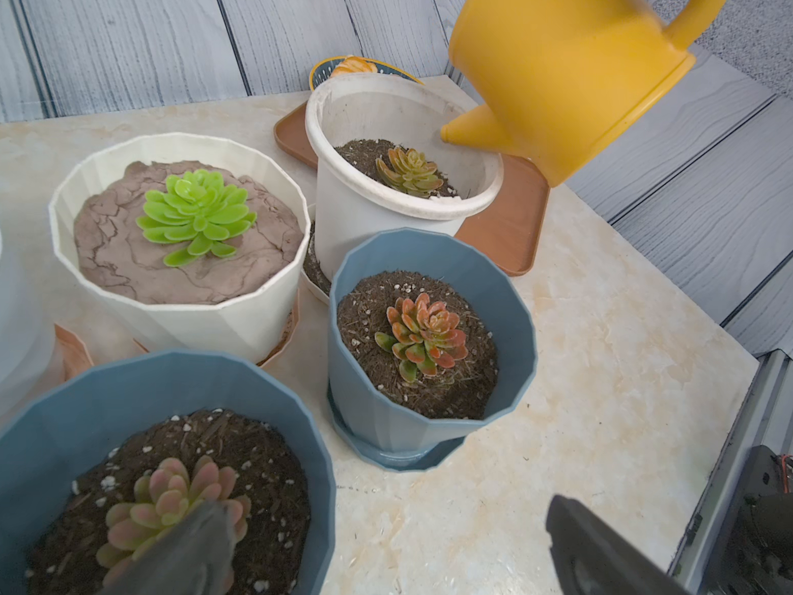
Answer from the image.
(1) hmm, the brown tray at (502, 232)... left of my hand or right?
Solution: right
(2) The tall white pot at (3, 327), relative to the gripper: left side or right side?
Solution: left
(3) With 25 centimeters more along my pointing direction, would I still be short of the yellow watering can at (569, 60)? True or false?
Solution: false
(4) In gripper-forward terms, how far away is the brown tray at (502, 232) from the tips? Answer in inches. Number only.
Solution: 16.2
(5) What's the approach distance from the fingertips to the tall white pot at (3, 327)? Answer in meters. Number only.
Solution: 0.086
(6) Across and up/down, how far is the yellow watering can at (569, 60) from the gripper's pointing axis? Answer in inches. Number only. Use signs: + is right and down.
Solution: [+4.1, -4.7]
